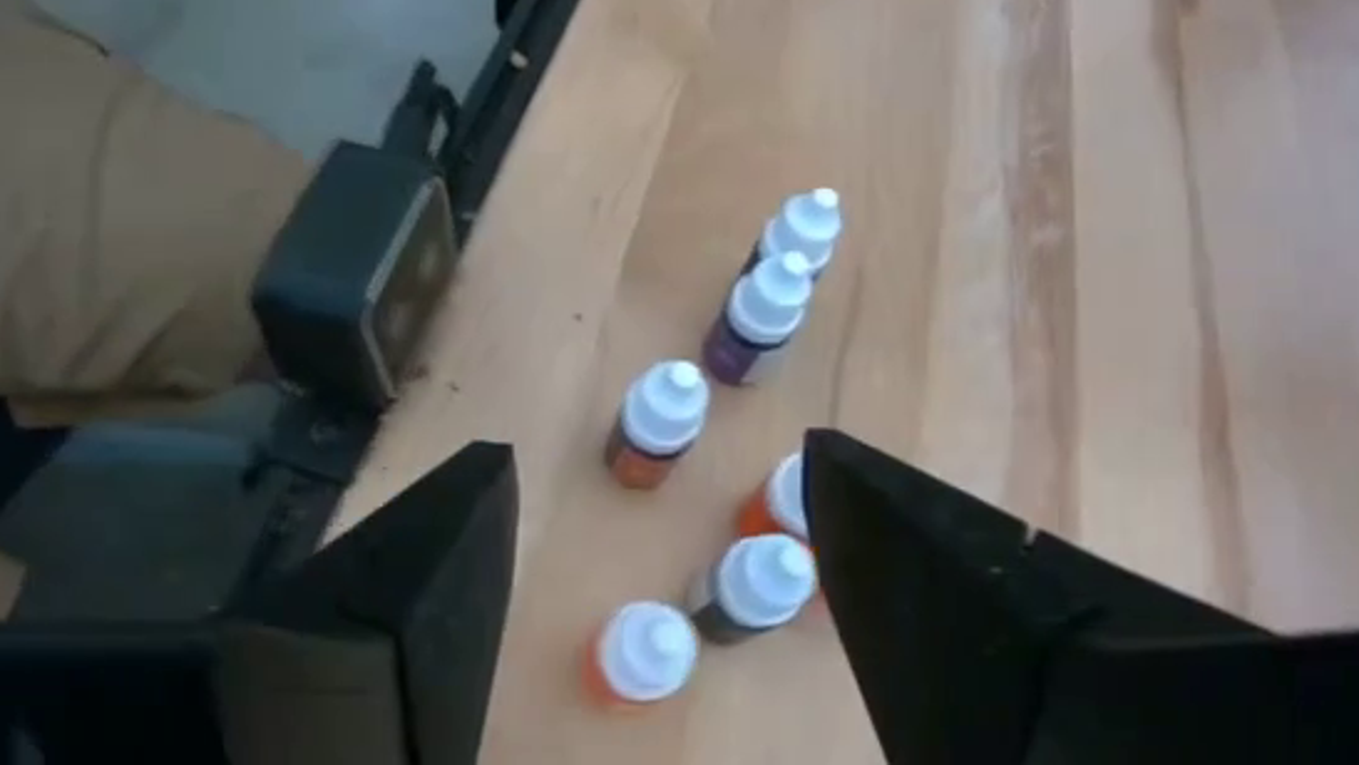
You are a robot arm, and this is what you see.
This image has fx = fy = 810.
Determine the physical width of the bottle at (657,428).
1.8 cm
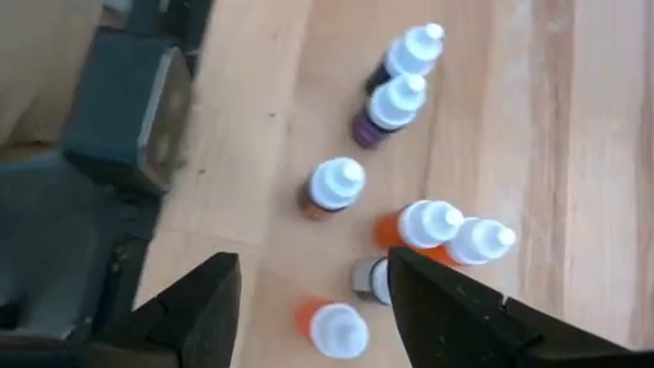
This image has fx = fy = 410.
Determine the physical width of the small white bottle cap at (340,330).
1.9 cm
